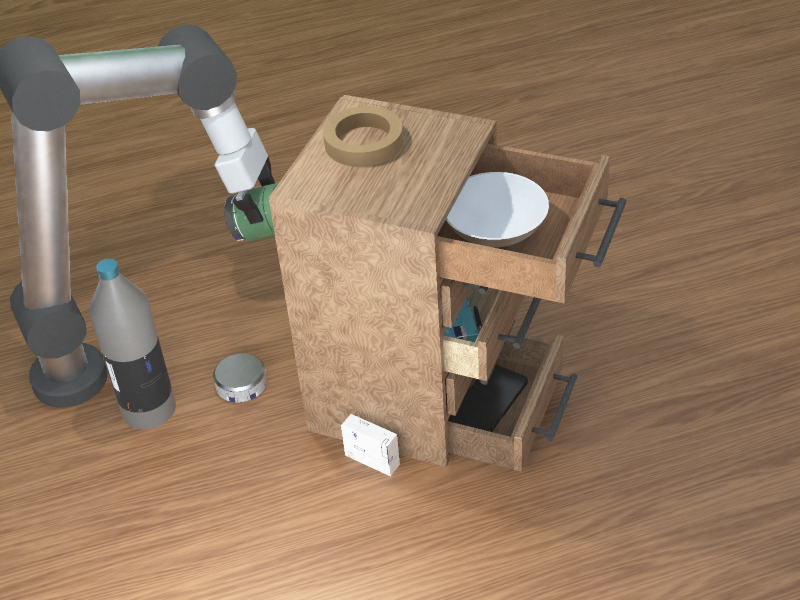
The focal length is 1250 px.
camera-nearest of the spot at pixel 795,116 and the bottle at 131,349 ... bottle at 131,349
range to the bowl at 498,209 (metres) ... 1.75
less depth (the box at 370,444 vs the spot at pixel 717,214) ... box at 370,444
the spot at pixel 342,170 depth from viewpoint (metres) ... 1.70
Euclidean the box at 370,444–the bowl at 498,209 (metres) ... 0.41
Euclidean the phone at 490,399–the bottle at 131,349 (metres) ... 0.56
Euclidean the spot at pixel 223,502–the spot at pixel 409,142 (metres) ... 0.61
